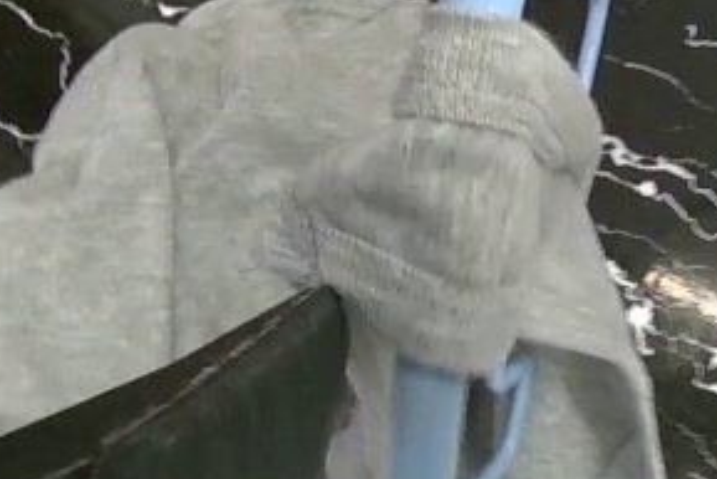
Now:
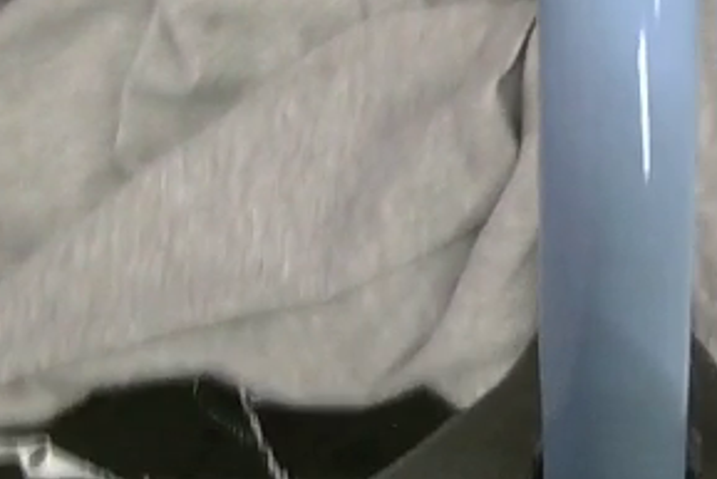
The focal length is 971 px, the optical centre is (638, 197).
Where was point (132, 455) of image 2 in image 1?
out of view
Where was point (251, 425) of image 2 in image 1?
out of view
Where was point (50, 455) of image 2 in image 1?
out of view
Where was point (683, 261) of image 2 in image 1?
moved
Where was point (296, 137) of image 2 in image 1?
out of view
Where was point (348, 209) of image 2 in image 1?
out of view
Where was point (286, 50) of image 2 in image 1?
hidden
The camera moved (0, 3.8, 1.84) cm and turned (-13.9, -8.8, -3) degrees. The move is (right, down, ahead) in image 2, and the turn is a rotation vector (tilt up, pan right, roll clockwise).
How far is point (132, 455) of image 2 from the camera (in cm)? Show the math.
Match in image 1: out of view, so can't triangulate
Depth by eye ≈ 31.3 cm
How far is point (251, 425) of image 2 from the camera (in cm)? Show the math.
Match in image 1: out of view, so can't triangulate
Depth by eye ≈ 31.6 cm
